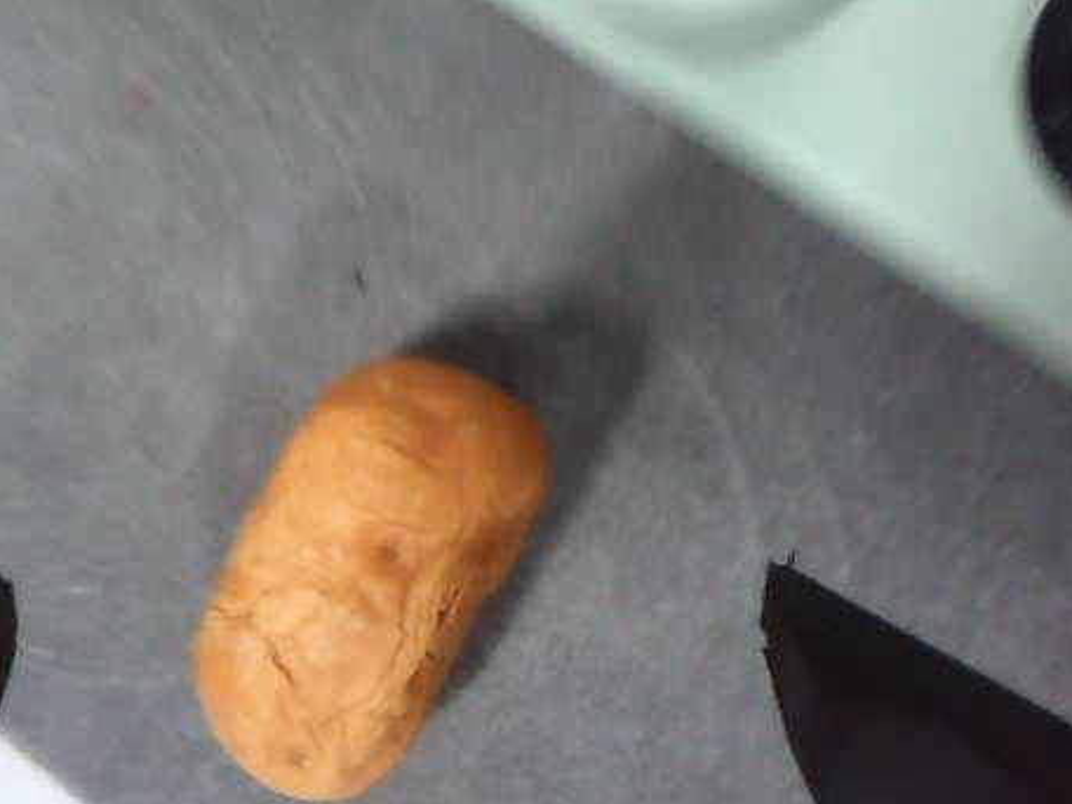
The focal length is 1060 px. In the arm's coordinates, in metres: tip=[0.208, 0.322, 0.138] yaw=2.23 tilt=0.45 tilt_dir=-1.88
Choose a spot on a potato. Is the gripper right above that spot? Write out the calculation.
Potato: pixel (370, 603)
Spot straight below the gripper: (489, 518)
Error right in the image ≈ -0.020 m
Error up in the image ≈ -0.015 m
Image right, in the arm's axes = (cos(yaw), sin(yaw)) = (cos(2.23), sin(2.23)) = (-0.612, 0.790)
Image up, in the arm's axes = (-sin(yaw), cos(yaw)) = (-0.790, -0.612)
Move = error right × image right + error up × image up = -0.020 × (-0.612, 0.790) + (-0.015) × (-0.790, -0.612) = (0.024, -0.007) m
Goal = tip + move = (0.208, 0.322) + (0.024, -0.007) = (0.232, 0.315) m
Distance to move = √(0.024² + (-0.007)²) = 0.025 m
Lined up (within 0.02 m)? 0.025 ≥ 0.02, so no
